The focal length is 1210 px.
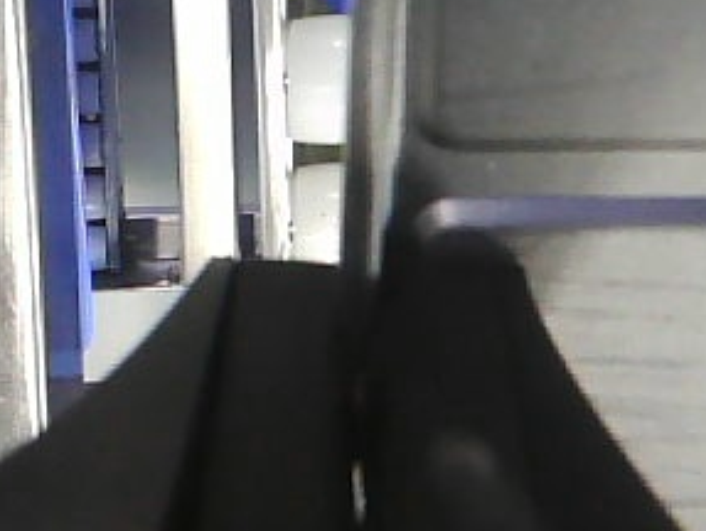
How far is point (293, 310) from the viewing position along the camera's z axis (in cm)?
10.5

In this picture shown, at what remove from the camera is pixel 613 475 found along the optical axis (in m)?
0.081

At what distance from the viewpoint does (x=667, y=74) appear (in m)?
0.117

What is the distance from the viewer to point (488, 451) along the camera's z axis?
8.1 centimetres

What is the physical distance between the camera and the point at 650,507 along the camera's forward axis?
78 millimetres

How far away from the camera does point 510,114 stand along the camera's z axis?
0.115 m

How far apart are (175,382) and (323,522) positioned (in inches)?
0.68

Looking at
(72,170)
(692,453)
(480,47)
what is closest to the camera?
(480,47)

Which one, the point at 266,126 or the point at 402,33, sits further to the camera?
the point at 266,126

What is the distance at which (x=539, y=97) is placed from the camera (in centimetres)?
11.5

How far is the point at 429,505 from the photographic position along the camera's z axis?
77 millimetres

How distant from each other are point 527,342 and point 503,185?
2.6cm

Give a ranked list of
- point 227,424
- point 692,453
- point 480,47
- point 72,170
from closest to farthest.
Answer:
point 227,424, point 480,47, point 692,453, point 72,170

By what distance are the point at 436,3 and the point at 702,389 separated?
55 millimetres

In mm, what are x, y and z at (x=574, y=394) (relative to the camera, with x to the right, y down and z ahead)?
(16, 9, 90)

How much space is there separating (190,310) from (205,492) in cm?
2.5

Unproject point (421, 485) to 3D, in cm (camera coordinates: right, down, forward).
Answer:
(0.4, 1.3, 7.9)

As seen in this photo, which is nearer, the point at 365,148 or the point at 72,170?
the point at 365,148

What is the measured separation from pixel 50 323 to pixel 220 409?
0.178m

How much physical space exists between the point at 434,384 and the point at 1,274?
17.8 centimetres

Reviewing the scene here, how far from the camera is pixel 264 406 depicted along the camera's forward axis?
3.63 inches

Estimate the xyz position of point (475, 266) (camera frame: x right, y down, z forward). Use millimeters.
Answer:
(11, 0, 105)
